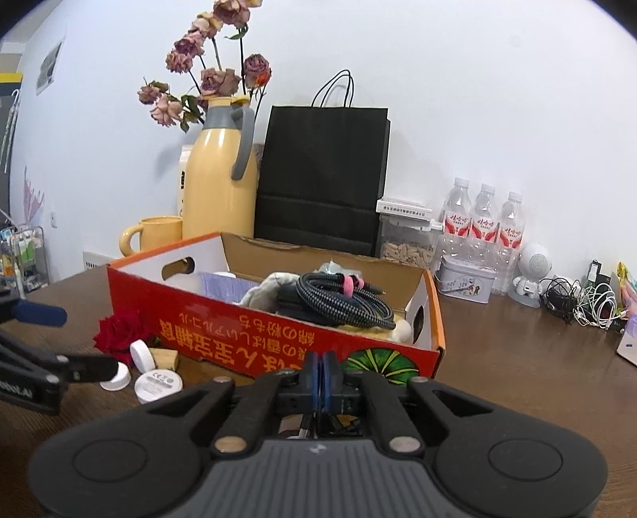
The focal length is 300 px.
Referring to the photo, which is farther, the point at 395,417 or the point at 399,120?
the point at 399,120

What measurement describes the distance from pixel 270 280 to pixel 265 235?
0.386 meters

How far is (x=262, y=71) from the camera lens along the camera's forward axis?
449 millimetres

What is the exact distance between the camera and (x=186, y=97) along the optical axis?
539mm

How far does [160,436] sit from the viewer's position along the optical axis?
5.3 centimetres

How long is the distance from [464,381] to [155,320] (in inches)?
12.37

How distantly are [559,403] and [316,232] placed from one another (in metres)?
0.506

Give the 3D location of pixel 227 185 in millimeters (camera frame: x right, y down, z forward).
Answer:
(-156, -174, 467)

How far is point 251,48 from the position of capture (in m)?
0.593

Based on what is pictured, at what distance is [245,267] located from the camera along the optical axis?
470mm

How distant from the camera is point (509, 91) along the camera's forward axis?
0.460m

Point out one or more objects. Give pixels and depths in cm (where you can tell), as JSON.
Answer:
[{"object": "braided black cable", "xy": [342, 303]}, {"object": "open red cardboard box", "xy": [239, 331], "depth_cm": 22.1}]

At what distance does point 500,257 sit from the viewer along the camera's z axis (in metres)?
0.543

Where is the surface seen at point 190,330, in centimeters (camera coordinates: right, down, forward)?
(-11.3, 3.7, 24.0)

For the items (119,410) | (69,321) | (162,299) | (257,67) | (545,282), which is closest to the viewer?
(119,410)

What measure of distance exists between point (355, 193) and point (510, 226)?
1.111 feet

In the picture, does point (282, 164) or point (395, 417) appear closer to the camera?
point (395, 417)

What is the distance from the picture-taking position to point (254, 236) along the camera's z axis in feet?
2.058
